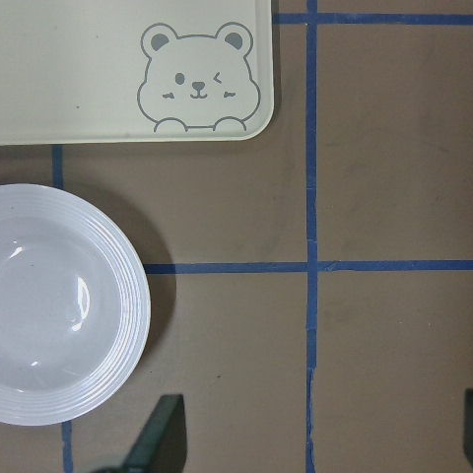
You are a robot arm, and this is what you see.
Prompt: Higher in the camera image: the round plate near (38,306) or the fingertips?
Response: The round plate near (38,306) is higher in the camera image.

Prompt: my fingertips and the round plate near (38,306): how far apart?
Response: The round plate is located 15 inches from the end effector's fingertips.

